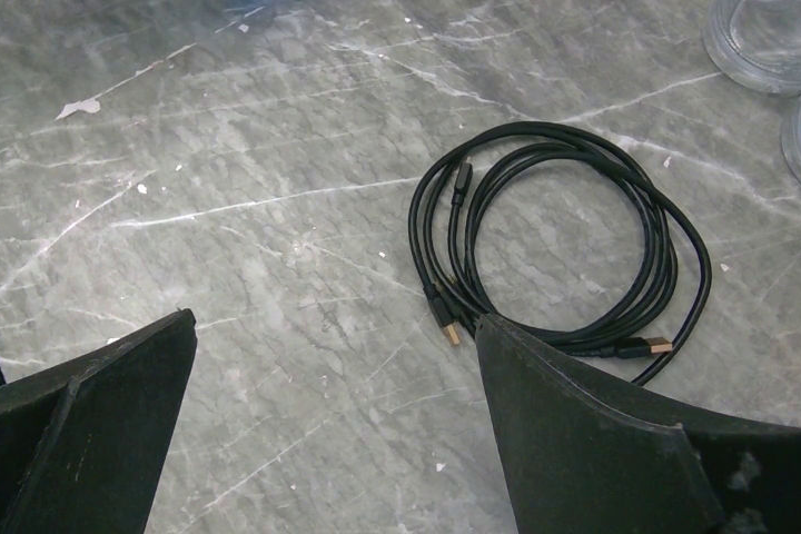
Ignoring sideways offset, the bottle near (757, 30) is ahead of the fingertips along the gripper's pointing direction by 26.4 cm.
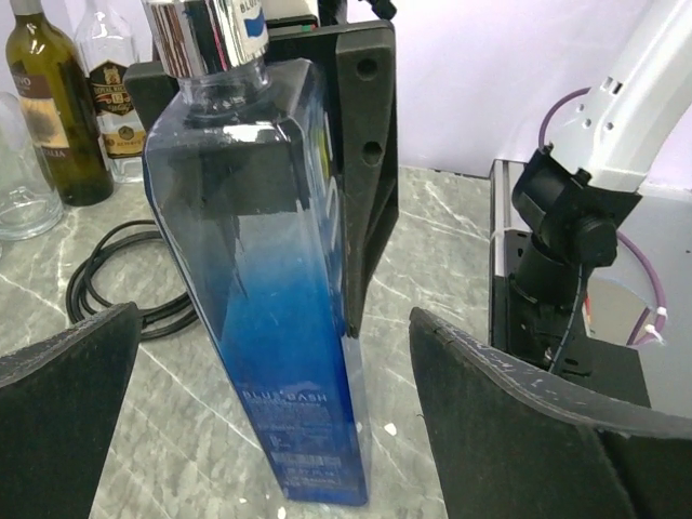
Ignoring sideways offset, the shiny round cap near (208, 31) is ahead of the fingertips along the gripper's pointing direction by 5.0 cm.
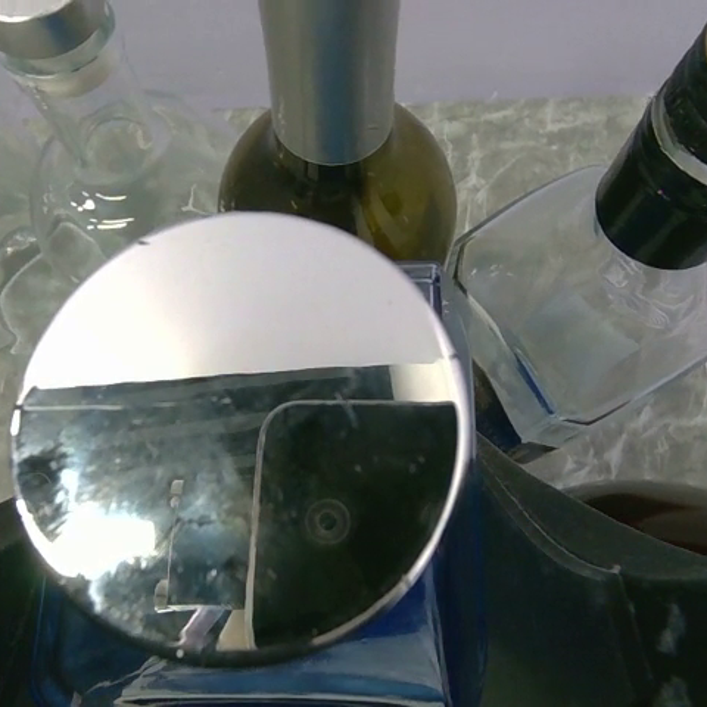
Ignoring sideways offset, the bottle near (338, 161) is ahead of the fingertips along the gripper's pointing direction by 5.2 cm.
